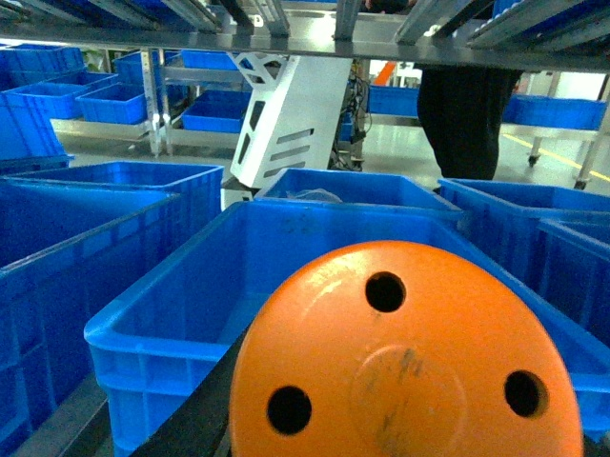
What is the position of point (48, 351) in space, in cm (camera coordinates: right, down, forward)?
(-24.0, 10.5, 34.8)

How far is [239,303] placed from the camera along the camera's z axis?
605 mm

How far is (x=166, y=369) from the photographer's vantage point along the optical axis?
21.5 cm

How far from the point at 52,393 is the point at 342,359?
39.7 cm

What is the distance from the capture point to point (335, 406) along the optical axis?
2.47 inches

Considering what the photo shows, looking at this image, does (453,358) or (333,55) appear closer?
(453,358)

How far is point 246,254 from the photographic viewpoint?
62.6cm

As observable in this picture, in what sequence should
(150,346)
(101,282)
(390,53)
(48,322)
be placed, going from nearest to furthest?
(150,346) → (48,322) → (101,282) → (390,53)

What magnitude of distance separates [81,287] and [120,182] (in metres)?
0.77

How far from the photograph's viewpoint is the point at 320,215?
611 mm

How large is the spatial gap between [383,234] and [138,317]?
1.407 ft

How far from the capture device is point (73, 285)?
37.9 centimetres

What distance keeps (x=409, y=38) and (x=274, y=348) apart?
36.43 inches

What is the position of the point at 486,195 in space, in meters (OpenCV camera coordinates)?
(0.354, -0.084, 0.768)

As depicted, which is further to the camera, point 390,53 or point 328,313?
point 390,53

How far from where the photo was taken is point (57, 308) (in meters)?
0.36

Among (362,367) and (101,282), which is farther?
(101,282)

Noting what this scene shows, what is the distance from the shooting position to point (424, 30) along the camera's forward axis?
2.532ft

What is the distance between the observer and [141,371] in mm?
211

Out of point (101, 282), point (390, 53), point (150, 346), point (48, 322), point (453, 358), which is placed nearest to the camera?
point (453, 358)

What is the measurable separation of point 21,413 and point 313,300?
373 mm

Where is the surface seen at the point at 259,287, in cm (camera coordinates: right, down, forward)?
(-8.6, 8.4, 64.3)

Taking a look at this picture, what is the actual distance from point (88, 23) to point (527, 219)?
39.96 inches
